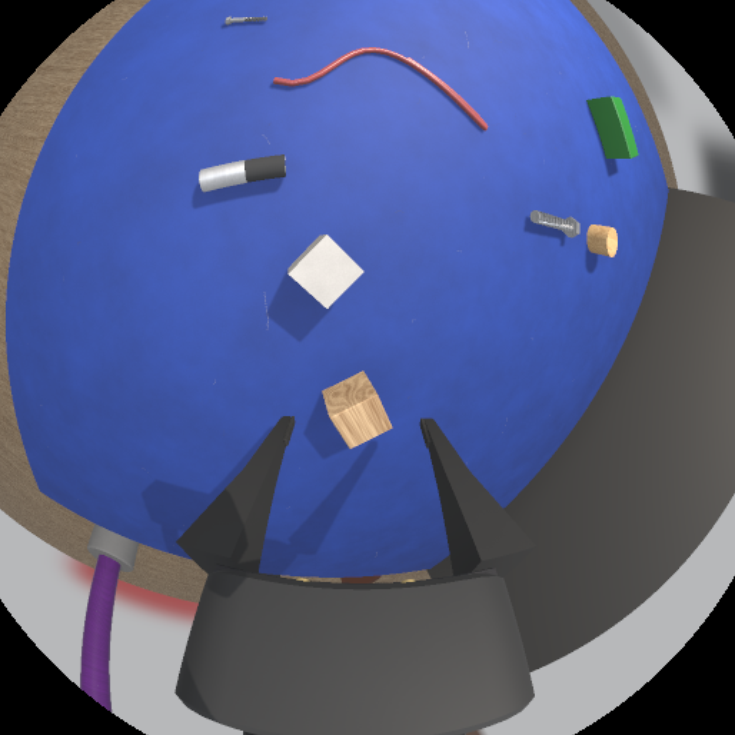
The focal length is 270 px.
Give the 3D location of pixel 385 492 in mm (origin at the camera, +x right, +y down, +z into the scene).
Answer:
(21, 143, 286)

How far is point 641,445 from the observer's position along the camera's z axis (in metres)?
0.268

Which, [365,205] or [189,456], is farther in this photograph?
[189,456]

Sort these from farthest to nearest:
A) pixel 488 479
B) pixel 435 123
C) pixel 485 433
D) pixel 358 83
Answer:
1. pixel 488 479
2. pixel 485 433
3. pixel 435 123
4. pixel 358 83

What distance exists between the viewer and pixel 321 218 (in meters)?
0.146

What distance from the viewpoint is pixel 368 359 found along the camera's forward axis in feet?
0.658

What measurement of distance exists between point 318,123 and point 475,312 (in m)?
0.185

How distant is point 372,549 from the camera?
358 mm

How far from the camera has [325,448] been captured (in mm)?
229

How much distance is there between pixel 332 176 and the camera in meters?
0.135

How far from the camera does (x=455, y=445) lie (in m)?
0.283

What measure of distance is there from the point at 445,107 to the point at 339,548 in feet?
1.647

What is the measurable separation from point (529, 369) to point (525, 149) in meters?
0.228

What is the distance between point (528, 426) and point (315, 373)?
0.302 m

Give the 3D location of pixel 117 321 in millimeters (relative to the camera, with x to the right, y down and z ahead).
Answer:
(-174, -30, 129)

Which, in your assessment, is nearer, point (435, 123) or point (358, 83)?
point (358, 83)

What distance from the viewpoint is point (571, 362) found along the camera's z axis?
296mm

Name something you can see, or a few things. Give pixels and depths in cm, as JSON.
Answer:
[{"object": "bolt", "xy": [556, 222], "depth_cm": 17.7}, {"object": "cube", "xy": [356, 409], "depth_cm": 17.5}, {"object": "cylinder", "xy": [602, 240], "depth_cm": 19.4}, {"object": "block", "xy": [325, 270], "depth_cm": 13.5}, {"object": "battery", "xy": [242, 172], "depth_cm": 10.8}]
